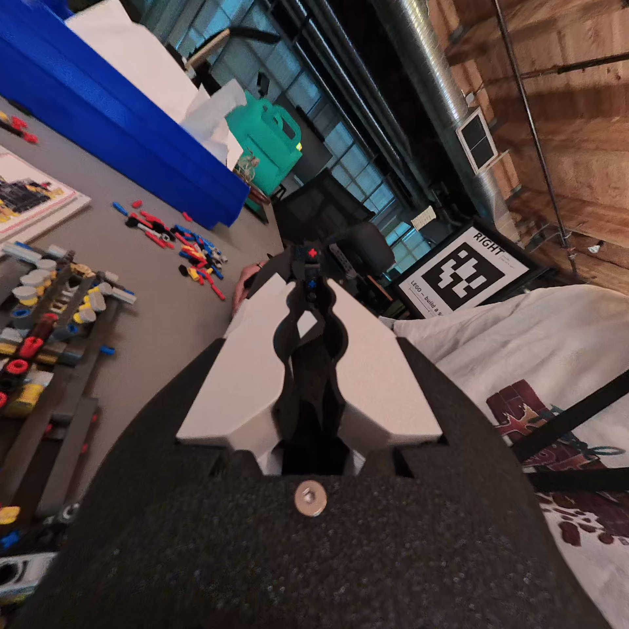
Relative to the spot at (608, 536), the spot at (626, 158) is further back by 226.7 cm.
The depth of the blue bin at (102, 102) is 30.3 cm.
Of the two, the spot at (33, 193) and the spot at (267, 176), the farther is the spot at (267, 176).
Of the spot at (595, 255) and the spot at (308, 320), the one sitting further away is the spot at (595, 255).
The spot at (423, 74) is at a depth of 301.8 cm.
